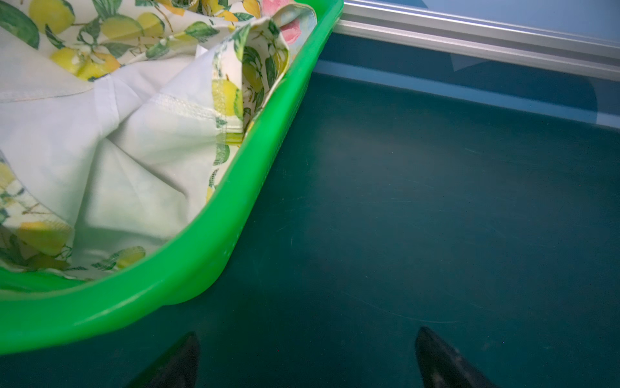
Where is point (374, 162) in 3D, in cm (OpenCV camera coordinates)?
(7.4, -4.2, 23.7)

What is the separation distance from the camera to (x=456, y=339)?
5.79 inches

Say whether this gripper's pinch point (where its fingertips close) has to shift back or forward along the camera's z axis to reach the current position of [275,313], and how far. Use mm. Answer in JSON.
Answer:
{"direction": "forward", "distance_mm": 55}

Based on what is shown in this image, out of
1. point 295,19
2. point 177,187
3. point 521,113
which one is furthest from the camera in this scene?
point 521,113

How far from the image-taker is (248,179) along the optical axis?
87 millimetres

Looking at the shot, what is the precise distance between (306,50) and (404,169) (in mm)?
151

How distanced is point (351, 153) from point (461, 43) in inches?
7.65

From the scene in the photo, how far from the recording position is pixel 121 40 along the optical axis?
0.201 m

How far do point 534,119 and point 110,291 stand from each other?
0.481 metres

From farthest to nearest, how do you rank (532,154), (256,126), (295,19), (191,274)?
1. (532,154)
2. (295,19)
3. (256,126)
4. (191,274)

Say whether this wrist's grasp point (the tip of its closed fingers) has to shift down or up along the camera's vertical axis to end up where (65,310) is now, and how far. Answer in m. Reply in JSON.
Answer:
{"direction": "up", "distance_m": 0.024}

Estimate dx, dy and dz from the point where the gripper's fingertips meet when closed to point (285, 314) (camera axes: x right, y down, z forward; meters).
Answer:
(-0.014, 0.019, 0.054)

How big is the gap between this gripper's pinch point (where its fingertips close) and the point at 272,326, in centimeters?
6.0

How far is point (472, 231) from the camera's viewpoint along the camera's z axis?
0.648 feet

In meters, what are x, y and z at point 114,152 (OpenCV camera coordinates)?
(-0.118, -0.030, 0.132)

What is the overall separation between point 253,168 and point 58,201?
4.31 inches

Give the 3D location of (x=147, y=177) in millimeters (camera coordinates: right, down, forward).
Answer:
(-102, -16, 139)

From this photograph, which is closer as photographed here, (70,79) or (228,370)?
(228,370)

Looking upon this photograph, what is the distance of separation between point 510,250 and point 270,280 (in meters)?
0.208

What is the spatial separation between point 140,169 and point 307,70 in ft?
0.404

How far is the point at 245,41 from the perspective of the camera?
0.114 metres

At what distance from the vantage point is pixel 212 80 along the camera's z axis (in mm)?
118

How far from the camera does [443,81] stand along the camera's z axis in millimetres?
330

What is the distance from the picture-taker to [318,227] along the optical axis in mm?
188

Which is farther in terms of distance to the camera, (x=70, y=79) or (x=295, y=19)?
(x=295, y=19)

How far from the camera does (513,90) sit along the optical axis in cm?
32.0

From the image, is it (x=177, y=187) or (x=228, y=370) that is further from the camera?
(x=177, y=187)
